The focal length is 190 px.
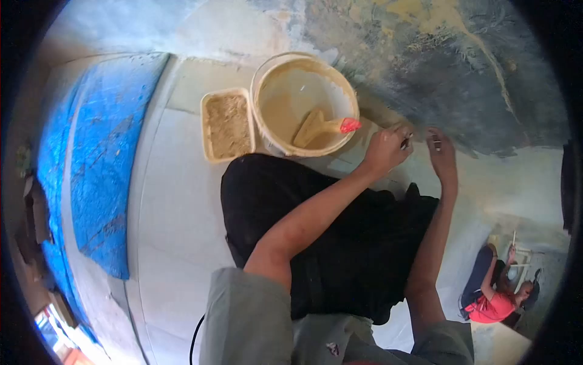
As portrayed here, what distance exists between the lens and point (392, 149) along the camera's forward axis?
0.32 meters

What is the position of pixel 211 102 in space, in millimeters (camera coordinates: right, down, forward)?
(-189, -205, 395)

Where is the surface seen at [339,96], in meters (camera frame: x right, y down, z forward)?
(0.104, -0.188, 0.348)

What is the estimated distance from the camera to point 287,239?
0.907ft

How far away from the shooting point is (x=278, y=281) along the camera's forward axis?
21.4 cm

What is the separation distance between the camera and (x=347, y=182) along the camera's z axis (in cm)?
34.3

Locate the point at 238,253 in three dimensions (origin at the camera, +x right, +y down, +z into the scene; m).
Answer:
(-0.095, 0.126, 0.330)

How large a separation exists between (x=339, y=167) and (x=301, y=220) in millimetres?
236

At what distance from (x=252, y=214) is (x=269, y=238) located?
55 millimetres

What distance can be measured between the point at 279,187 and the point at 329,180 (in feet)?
0.32

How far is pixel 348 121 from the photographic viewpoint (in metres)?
0.30

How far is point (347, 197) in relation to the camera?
0.33 meters

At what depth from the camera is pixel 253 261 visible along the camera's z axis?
0.837 ft

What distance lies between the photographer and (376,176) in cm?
32.7

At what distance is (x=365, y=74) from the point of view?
309mm
